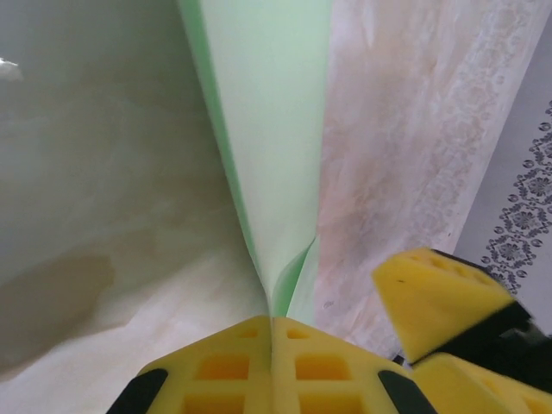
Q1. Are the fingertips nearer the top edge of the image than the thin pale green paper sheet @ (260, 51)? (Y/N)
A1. N.

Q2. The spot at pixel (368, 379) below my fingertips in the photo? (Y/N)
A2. Y.

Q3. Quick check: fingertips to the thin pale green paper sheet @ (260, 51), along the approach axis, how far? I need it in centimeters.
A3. I'd say 3.4 cm.

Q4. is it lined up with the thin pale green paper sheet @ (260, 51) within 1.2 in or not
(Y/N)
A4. N

